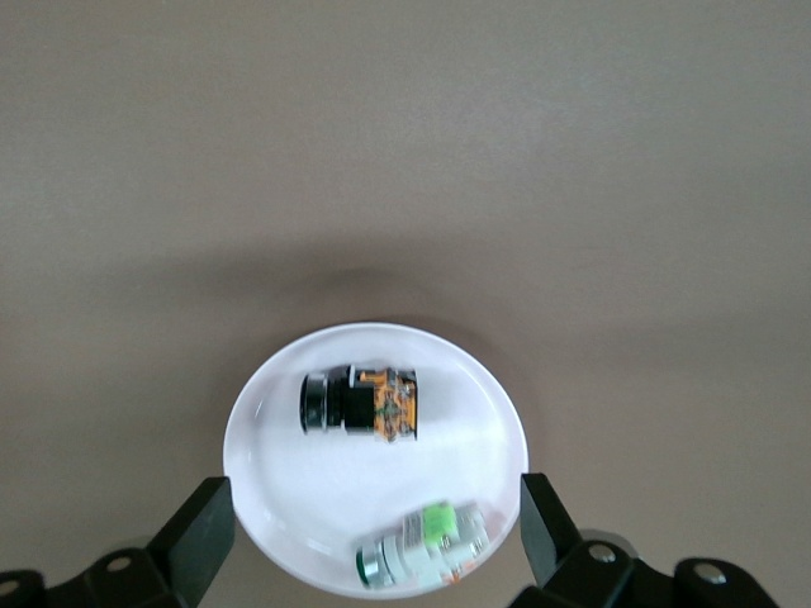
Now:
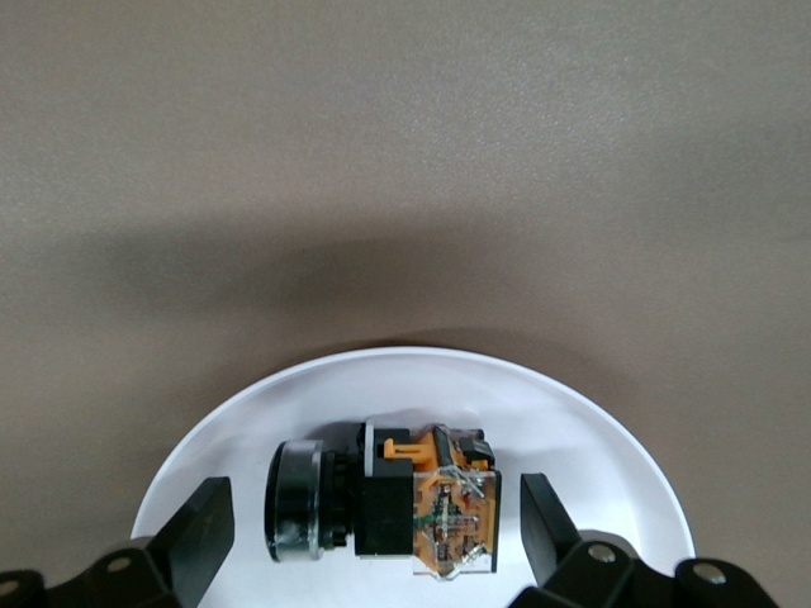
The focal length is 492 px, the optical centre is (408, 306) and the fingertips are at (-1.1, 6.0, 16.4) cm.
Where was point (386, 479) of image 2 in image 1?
[360, 389]
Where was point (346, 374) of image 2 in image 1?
[341, 338]
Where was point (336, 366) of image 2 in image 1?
[335, 334]
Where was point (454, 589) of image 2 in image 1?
[395, 448]
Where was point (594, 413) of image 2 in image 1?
[474, 364]
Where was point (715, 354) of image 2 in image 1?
[541, 330]
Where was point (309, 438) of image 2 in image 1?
[321, 373]
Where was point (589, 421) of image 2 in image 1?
[469, 365]
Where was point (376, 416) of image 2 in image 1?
[358, 362]
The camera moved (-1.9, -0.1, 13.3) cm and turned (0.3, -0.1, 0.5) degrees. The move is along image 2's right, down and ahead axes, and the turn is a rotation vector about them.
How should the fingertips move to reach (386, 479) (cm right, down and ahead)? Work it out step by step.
In image 1: (360, 389)
Lens distortion: small
Corrected for the turn = (360, 389) rotated by (-0.3, 0.1, -0.5) degrees = (362, 392)
Disparity in y = 392 − 479 = -87 px
Pixels from centre = 392 − 306 = 86 px
Depth = (focal length × move down − pixels from centre × move ahead) / disparity = (492 × (-0.1) − 86 × 13.3) / (-87) = (-49.2 − 1143.8) / (-87) = -1193 / (-87) = 13.7 cm
Right of the camera = (x − centre x) × depth / focal length = (386 − 408) × 13.7 / 492 = -0.6 cm
Down from the camera = (y − centre y) × depth / focal length = (479 − 306) × 13.7 / 492 = 4.8 cm
Offset = (right, down, depth) − fingertips = (-0.6, 4.8, 13.7) − (-1.1, 6.0, 16.4) = (0.5, -1.2, -2.7) cm
Would the fingertips close on that exact spot? maybe
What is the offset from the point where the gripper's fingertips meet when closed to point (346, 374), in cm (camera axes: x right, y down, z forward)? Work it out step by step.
In image 1: (341, 338)
Lens distortion: small
Corrected for the turn = (341, 338) rotated by (-0.3, 0.1, -0.5) degrees = (342, 341)
Disparity in y = 341 − 374 = -33 px
Pixels from centre = 341 − 306 = 35 px
Depth = (focal length × move down − pixels from centre × move ahead) / disparity = (492 × (-0.1) − 35 × 13.3) / (-33) = (-49.2 − 465.5) / (-33) = -514.7 / (-33) = 15.6 cm
Right of the camera = (x − centre x) × depth / focal length = (346 − 408) × 15.6 / 492 = -2.0 cm
Down from the camera = (y − centre y) × depth / focal length = (374 − 306) × 15.6 / 492 = 2.2 cm
Offset = (right, down, depth) − fingertips = (-2.0, 2.2, 15.6) − (-1.1, 6.0, 16.4) = (-0.9, -3.8, -0.8) cm
Would the fingertips close on that exact spot? no
